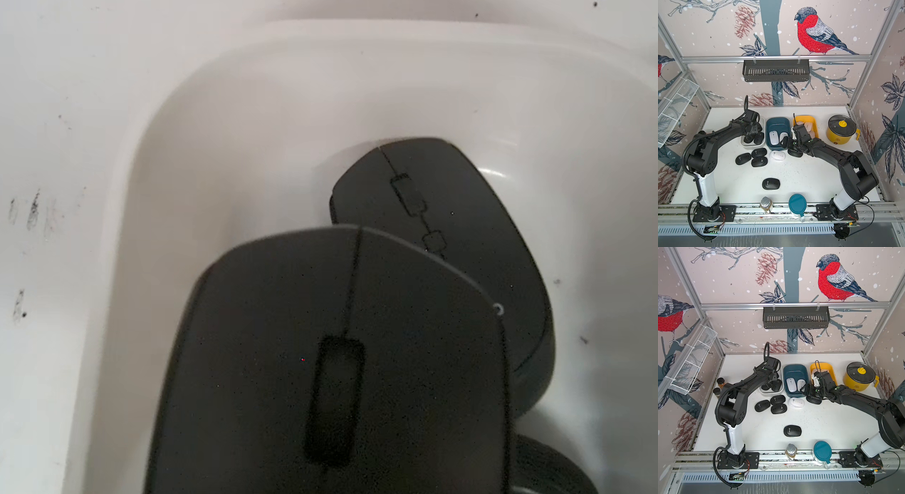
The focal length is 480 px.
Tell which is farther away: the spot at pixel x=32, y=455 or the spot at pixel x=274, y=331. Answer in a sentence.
Between the spot at pixel x=32, y=455 and the spot at pixel x=274, y=331, the one lying at greater depth is the spot at pixel x=32, y=455.
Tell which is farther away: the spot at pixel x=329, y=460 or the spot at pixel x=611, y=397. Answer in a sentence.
Between the spot at pixel x=329, y=460 and the spot at pixel x=611, y=397, the one lying at greater depth is the spot at pixel x=611, y=397.
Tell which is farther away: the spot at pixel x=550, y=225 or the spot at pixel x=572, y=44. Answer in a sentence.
Between the spot at pixel x=550, y=225 and the spot at pixel x=572, y=44, the one lying at greater depth is the spot at pixel x=550, y=225.
